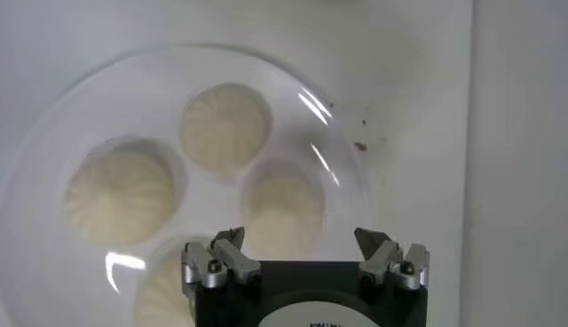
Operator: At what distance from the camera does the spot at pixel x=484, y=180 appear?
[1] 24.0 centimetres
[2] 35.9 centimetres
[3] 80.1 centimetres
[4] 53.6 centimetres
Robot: [2] 35.9 centimetres
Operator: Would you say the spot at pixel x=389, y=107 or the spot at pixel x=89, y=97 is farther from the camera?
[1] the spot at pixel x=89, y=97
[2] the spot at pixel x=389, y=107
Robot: [2] the spot at pixel x=389, y=107
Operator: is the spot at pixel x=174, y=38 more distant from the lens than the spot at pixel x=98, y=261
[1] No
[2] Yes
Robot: [2] Yes
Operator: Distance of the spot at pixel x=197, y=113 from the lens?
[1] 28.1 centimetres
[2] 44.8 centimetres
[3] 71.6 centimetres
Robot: [1] 28.1 centimetres
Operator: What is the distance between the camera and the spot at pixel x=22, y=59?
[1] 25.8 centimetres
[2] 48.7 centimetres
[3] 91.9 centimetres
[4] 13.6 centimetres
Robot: [1] 25.8 centimetres
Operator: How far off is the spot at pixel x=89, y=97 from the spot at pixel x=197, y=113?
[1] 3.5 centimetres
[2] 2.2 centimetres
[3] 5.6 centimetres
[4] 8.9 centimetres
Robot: [4] 8.9 centimetres
